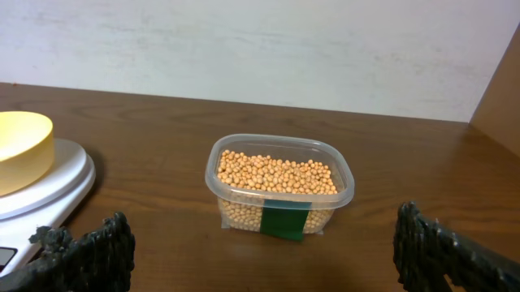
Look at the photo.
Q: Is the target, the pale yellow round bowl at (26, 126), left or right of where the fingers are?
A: left
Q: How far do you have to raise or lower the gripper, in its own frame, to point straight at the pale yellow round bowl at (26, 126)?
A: down: 3.9 cm
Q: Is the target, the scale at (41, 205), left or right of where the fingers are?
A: left
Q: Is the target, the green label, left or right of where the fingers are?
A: right
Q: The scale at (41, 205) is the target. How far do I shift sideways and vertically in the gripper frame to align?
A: left: 22.2 cm, down: 9.6 cm
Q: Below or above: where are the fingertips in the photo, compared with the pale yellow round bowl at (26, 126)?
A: below
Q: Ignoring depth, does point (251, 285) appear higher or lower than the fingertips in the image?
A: lower
